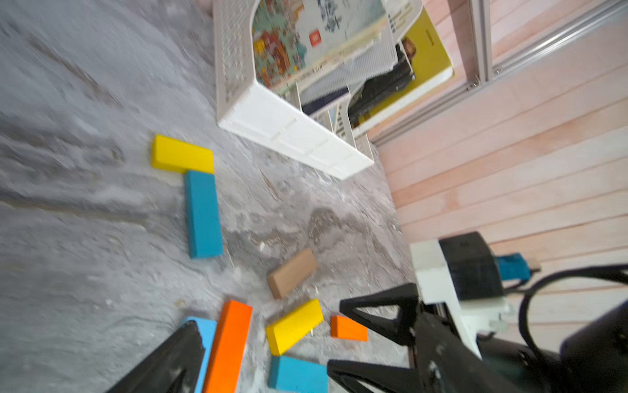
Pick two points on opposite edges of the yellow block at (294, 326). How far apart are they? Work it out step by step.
Physical span: about 3.3 cm
Edge pixels: (287, 315), (301, 337)
Span in pixels = sqrt((301 - 287)^2 + (337 - 315)^2) = 26 px
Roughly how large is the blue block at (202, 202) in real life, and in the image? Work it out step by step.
Physical span: about 8.9 cm
Edge pixels: (200, 172), (206, 257)
Span in pixels = sqrt((206 - 200)^2 + (257 - 172)^2) = 85 px
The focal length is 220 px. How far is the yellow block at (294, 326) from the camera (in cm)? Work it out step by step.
Depth = focal length * physical span / span in pixels = 220 * 3.3 / 26 = 27.9 cm
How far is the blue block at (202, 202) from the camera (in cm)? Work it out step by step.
Depth = focal length * physical span / span in pixels = 220 * 8.9 / 85 = 23.0 cm
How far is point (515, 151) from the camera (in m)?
0.633
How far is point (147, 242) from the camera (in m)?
0.203
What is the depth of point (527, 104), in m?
0.622
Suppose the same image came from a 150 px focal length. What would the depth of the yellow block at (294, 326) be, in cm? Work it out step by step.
Depth = focal length * physical span / span in pixels = 150 * 3.3 / 26 = 19.0 cm
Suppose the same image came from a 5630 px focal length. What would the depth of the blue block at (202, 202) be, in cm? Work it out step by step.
Depth = focal length * physical span / span in pixels = 5630 * 8.9 / 85 = 589.5 cm
